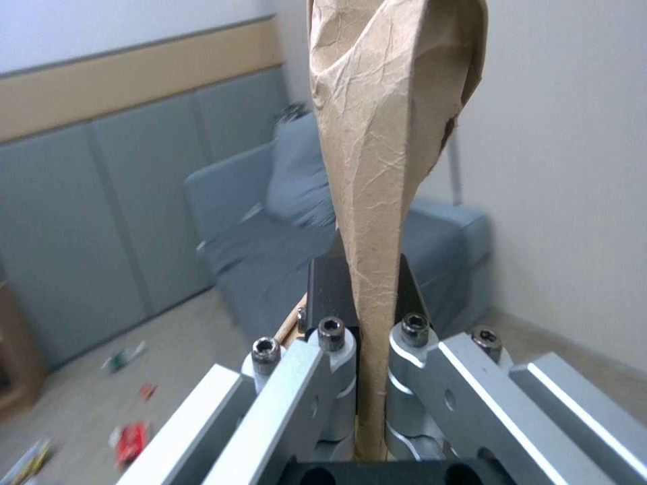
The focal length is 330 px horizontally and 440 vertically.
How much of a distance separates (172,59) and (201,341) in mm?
1135

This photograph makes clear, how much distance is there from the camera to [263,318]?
841 millimetres

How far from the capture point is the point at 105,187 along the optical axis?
1693mm

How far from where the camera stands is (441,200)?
1.145 m

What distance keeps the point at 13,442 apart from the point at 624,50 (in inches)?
82.90

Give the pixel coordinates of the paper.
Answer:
[397, 108]

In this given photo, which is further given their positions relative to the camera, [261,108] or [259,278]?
[261,108]

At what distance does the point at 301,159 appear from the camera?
4.513 ft

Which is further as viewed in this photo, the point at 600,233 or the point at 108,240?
the point at 108,240

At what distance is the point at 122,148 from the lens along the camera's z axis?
67.03 inches

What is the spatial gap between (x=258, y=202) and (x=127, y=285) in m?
0.804

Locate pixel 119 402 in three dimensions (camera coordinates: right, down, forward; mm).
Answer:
(-848, 486, 1333)

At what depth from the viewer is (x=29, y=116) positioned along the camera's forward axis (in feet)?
5.017

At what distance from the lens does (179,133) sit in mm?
1808

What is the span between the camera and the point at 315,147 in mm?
1346

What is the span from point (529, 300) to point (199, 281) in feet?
5.483

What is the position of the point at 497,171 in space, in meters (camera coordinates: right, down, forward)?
(0.472, -0.151, 0.903)

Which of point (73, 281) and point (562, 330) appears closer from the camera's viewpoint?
point (562, 330)
